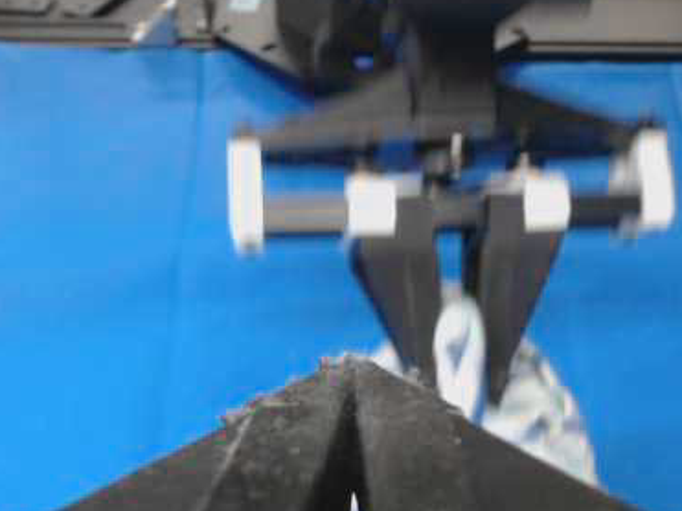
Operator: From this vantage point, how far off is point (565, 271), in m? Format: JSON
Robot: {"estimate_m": 0.604}
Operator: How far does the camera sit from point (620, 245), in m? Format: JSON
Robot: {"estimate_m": 0.620}
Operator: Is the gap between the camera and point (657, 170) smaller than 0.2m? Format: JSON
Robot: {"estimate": false}
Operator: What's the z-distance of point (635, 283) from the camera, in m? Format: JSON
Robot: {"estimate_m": 0.596}
